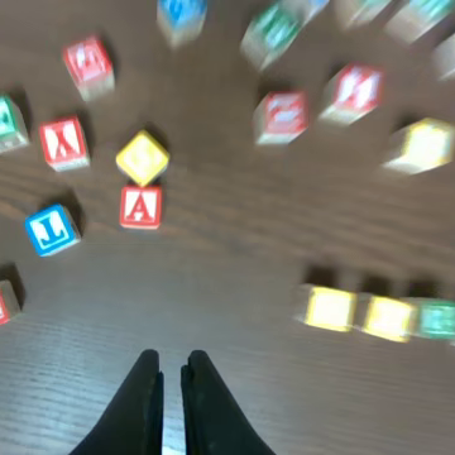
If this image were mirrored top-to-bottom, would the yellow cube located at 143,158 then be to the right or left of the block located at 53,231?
Right
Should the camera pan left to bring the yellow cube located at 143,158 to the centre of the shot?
Yes
